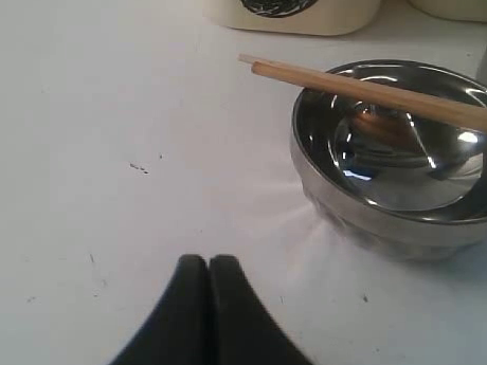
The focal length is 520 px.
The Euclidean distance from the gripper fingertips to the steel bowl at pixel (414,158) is 19 centimeters.
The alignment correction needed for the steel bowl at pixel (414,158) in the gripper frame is 11 centimeters to the right and 3 centimeters down.
